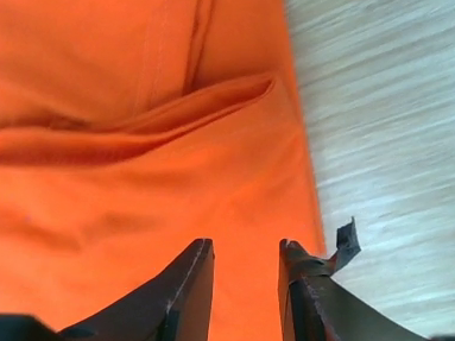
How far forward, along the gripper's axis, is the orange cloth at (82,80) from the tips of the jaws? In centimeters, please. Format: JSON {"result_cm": 8.4}
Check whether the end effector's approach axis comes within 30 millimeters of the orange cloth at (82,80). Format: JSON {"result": false}
